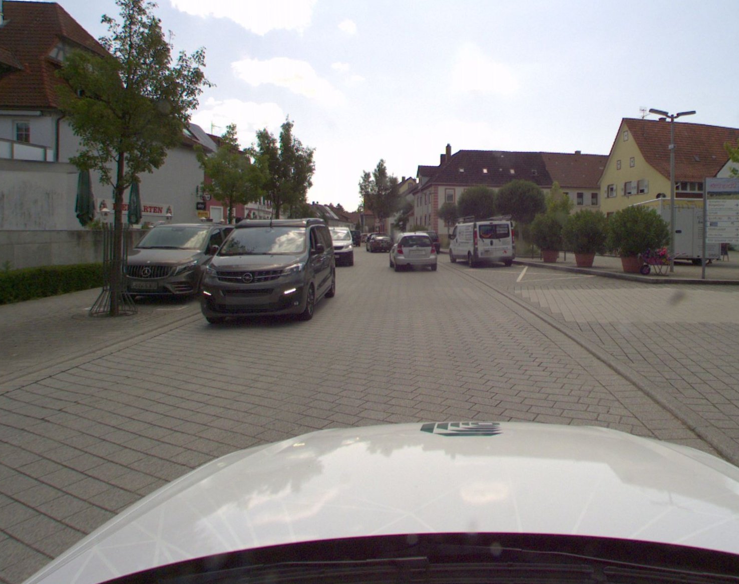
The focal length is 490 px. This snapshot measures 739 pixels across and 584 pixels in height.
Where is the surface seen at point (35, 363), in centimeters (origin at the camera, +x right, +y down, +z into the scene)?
(-414, 84, 719)

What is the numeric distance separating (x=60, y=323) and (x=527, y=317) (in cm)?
857

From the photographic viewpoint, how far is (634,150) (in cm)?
4215

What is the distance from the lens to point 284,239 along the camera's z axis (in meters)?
12.6

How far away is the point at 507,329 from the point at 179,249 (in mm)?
8599

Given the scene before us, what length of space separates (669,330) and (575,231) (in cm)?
1061

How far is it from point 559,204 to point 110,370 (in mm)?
42052

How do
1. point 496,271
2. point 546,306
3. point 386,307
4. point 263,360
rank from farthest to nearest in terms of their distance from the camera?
1. point 496,271
2. point 386,307
3. point 546,306
4. point 263,360

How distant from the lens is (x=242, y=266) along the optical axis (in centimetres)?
943

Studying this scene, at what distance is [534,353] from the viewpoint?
619cm

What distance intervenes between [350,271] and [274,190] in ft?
18.8

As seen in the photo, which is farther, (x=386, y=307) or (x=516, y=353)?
(x=386, y=307)

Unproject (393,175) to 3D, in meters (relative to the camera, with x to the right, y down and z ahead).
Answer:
(3.23, -14.09, 58.71)

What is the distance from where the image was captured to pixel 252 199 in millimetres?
17240

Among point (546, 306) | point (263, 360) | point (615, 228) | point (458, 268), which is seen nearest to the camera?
point (263, 360)

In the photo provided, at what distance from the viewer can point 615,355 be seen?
18.6 ft

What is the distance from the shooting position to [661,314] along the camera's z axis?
8.23 metres

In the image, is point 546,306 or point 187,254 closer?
point 546,306

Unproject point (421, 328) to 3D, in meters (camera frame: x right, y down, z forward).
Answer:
(0.95, 0.60, 8.30)

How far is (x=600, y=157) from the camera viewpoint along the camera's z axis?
58718 mm

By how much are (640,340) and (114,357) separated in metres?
7.24

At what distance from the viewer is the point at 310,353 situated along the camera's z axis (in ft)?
22.7

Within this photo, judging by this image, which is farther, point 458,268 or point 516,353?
point 458,268
